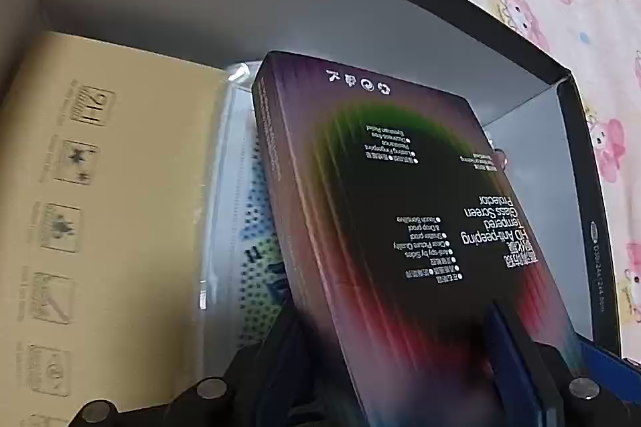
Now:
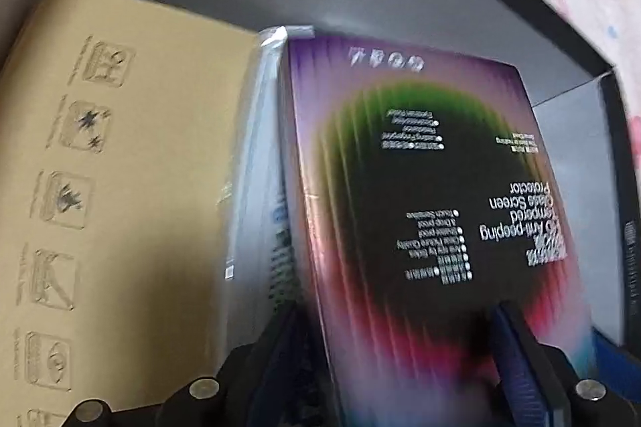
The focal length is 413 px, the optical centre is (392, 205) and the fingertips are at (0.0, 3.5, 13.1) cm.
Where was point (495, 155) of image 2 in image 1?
[462, 171]
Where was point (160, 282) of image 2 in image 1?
[146, 298]
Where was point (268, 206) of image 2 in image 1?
[237, 226]
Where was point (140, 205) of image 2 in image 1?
[125, 230]
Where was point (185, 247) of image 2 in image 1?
[166, 266]
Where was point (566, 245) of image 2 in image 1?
[535, 251]
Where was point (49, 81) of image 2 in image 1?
[39, 123]
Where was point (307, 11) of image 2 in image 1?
[273, 45]
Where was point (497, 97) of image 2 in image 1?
[454, 122]
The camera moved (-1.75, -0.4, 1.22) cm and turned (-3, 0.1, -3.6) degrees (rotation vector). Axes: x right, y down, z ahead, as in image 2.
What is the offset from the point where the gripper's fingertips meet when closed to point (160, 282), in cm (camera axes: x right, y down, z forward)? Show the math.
Same point in image 1: (146, 298)
Lens distortion: too large to triangulate
Estimated depth ≈ 12.6 cm
Right of the camera ≈ -8.1 cm
Down from the camera ≈ 2.7 cm
From the fingertips = (right, down, depth) - fingertips = (-8.1, 2.7, 12.6) - (0.0, 3.5, 13.1) = (-8.1, -0.8, -0.5) cm
Between the fingers? no
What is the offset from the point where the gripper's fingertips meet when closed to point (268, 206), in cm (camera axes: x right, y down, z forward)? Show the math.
Same point in image 1: (237, 226)
Lens distortion: too large to triangulate
Estimated depth ≈ 14.3 cm
Right of the camera ≈ -4.5 cm
Down from the camera ≈ 0.0 cm
From the fingertips = (right, down, depth) - fingertips = (-4.5, 0.0, 14.3) - (0.0, 3.5, 13.1) = (-4.5, -3.5, 1.2) cm
Between the fingers? no
